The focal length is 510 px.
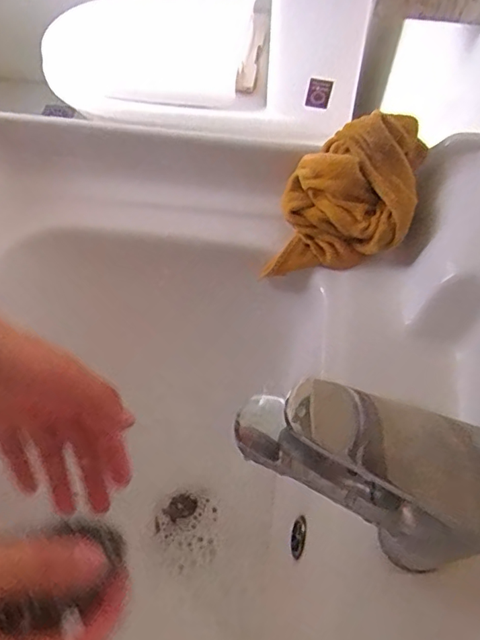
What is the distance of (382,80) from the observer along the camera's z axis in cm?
99.7

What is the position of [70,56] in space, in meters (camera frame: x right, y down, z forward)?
(-0.514, -0.796, 1.540)

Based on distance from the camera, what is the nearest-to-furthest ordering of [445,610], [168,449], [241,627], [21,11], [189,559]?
[445,610] < [241,627] < [189,559] < [168,449] < [21,11]

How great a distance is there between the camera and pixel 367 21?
2.720 ft

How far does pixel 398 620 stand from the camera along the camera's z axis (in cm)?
30.8

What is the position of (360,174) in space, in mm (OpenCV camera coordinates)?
(90, -110, 384)

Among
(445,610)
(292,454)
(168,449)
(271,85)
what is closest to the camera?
(292,454)

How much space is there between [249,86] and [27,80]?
92.5 cm

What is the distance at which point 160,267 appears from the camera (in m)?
0.461

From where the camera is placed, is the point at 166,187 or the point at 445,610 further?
the point at 166,187

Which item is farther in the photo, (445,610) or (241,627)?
(241,627)

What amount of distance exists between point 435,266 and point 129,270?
0.854 ft

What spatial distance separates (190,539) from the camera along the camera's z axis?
0.411m

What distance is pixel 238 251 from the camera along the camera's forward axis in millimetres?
445

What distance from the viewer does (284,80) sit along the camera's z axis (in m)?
1.043

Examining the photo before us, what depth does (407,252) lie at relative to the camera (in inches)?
15.94

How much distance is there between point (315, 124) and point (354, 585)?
0.883 metres

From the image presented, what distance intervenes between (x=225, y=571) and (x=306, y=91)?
87.2cm

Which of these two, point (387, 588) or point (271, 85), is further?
point (271, 85)

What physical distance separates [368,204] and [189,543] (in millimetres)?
302

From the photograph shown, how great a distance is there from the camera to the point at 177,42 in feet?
4.431

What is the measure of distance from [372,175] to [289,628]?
325 mm

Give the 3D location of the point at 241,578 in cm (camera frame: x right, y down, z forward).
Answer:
(0.1, 19.5, 38.5)
